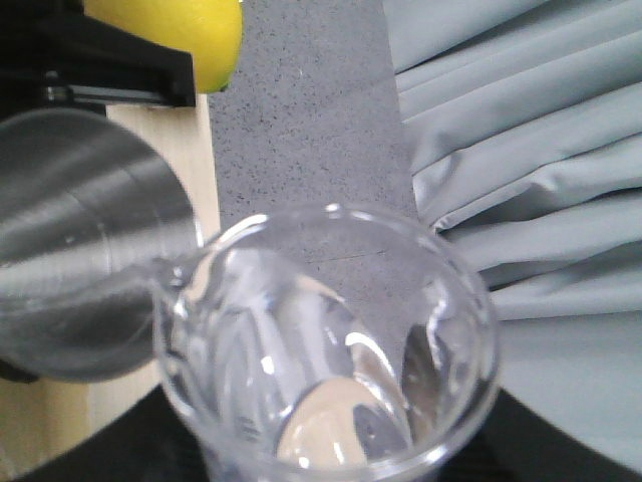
Checking the spot at pixel 541,301 against the spot at pixel 107,119, the farther from the camera turns out to be the spot at pixel 541,301.
Of the spot at pixel 63,214 and the spot at pixel 384,132, nearest the camera position is the spot at pixel 63,214.
Comparing the spot at pixel 280,62 with the spot at pixel 423,250, the object at greater depth is the spot at pixel 280,62.
The camera is separated from the spot at pixel 400,259 by 6.3 in.
The direct distance between the spot at pixel 280,62 and the spot at pixel 63,214 works out to 12.2 in.
